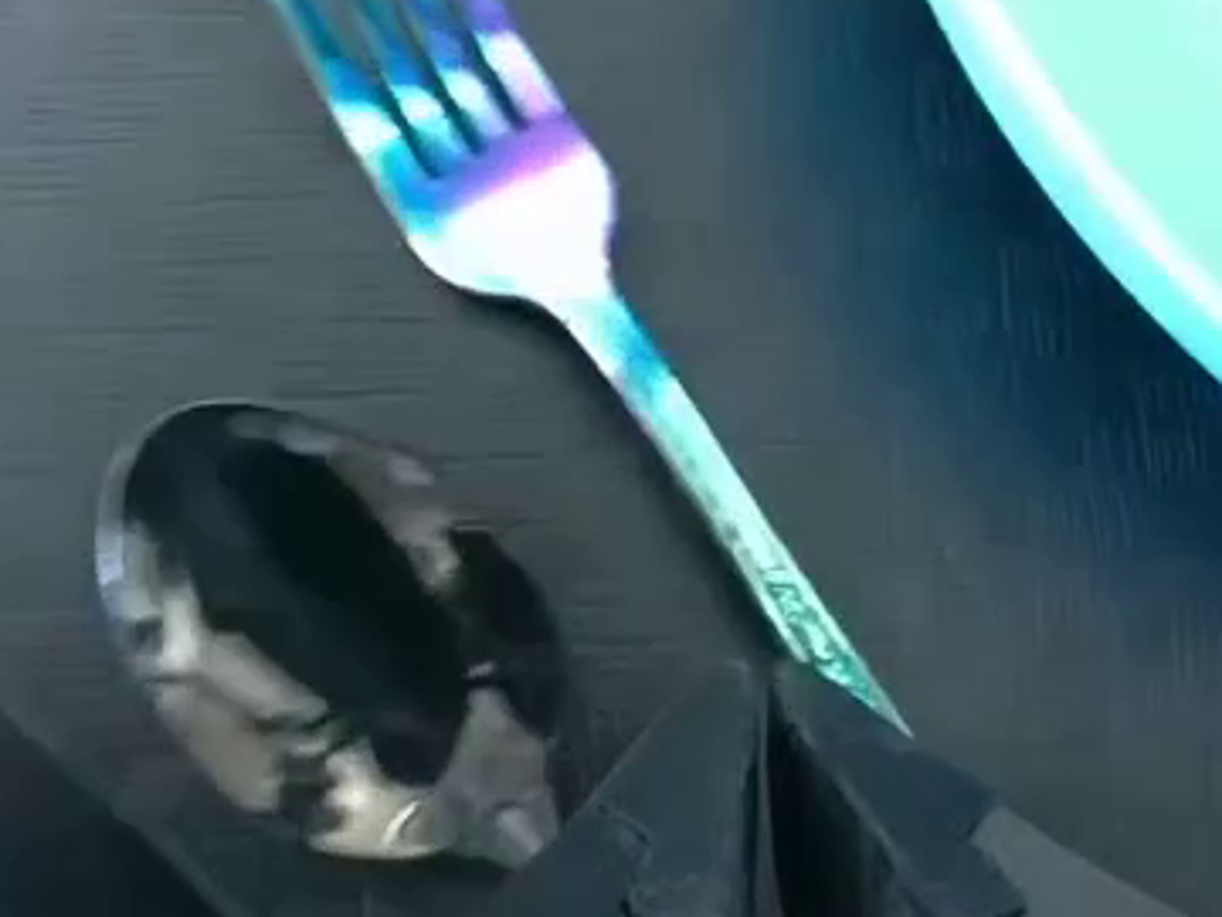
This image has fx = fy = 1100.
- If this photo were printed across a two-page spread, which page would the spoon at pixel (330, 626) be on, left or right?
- Left
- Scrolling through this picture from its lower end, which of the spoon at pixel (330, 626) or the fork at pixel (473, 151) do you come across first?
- The spoon
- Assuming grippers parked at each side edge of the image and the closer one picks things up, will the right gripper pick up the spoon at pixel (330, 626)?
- No
